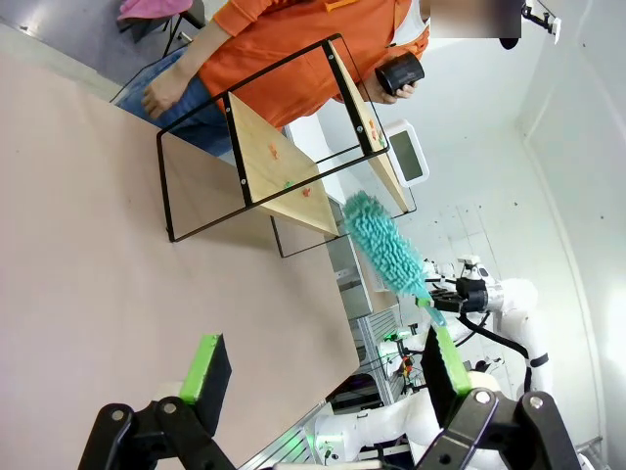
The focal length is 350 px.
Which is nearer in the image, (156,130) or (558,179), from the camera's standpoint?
(156,130)

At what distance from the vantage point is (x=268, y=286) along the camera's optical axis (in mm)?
785

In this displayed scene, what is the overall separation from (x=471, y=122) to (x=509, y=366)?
2822mm

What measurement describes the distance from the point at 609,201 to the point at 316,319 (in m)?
2.732

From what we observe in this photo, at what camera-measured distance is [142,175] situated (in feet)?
1.666

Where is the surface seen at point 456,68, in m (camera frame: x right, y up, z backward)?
(1.146, 1.552, -2.544)

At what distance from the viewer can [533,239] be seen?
3621 mm

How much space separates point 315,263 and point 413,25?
75.3 centimetres

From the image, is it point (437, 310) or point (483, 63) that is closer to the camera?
point (437, 310)

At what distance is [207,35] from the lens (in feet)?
2.105

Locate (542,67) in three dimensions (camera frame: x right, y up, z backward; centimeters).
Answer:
(199.5, 166.4, -241.7)

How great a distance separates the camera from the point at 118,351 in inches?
14.36

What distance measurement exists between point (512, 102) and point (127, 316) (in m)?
3.952

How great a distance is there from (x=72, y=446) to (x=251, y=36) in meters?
0.807

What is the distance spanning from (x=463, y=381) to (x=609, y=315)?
12.661ft

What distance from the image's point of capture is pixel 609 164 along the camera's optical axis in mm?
1987

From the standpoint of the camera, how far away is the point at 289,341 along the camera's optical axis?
0.777 m

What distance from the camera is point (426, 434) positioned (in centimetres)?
85.4

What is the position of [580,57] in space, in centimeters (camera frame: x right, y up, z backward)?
(186.8, 140.1, -174.9)

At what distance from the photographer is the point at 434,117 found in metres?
3.319

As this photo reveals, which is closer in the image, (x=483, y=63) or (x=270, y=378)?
(x=270, y=378)

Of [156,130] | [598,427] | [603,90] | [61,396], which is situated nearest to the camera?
[61,396]

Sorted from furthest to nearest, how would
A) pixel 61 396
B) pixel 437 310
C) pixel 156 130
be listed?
pixel 437 310 → pixel 156 130 → pixel 61 396
